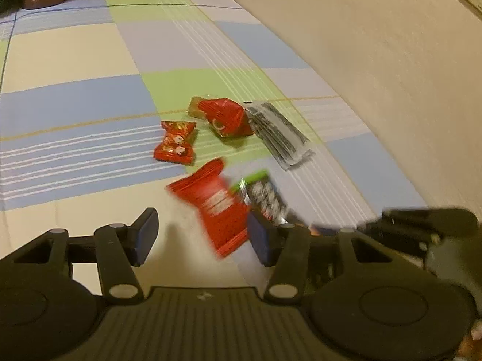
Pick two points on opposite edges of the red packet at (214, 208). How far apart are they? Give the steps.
Real size ~ 6.9 cm
Edges: (194, 173), (237, 247)
Apparent size = sqrt((237 - 194)**2 + (247 - 173)**2) = 86 px
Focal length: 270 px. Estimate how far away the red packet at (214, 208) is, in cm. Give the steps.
Depth = focal length * real size / apparent size = 270 * 6.9 / 86 = 21.7 cm
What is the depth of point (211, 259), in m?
0.189
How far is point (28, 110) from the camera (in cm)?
23.7
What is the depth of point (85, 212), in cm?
19.0
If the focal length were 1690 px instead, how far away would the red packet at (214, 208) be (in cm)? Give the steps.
Depth = focal length * real size / apparent size = 1690 * 6.9 / 86 = 135.6 cm
